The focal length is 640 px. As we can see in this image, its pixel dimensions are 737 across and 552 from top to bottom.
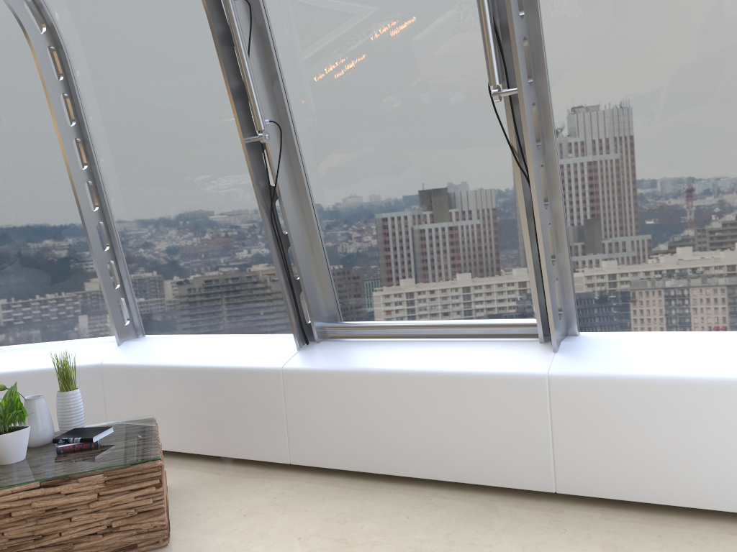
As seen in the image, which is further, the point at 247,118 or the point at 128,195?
the point at 128,195

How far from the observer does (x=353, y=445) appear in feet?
11.7

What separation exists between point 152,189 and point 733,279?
3.53m

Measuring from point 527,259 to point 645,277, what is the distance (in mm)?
598

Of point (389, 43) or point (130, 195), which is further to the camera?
point (130, 195)

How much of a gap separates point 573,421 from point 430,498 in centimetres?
83

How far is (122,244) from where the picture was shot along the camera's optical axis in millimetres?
4701

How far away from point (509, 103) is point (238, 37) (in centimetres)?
145

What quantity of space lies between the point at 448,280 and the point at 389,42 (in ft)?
4.38

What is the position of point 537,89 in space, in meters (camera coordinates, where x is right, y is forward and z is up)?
(0.81, 3.04, 0.89)

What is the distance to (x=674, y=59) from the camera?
9.17 ft

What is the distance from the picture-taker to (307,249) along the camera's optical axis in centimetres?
388

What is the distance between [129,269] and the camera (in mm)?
4770

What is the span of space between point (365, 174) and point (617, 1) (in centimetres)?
152

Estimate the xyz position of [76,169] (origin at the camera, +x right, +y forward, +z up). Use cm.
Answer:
(-198, 432, 72)

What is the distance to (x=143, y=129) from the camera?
4.21 metres

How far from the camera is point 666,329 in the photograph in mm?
3243

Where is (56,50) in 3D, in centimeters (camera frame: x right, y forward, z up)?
(-205, 420, 149)

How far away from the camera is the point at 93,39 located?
13.4 feet

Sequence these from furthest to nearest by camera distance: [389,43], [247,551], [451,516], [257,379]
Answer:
[257,379] → [389,43] → [451,516] → [247,551]

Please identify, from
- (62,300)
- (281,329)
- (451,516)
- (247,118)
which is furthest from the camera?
(62,300)

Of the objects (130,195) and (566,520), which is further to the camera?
(130,195)

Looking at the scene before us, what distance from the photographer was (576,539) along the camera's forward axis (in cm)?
270
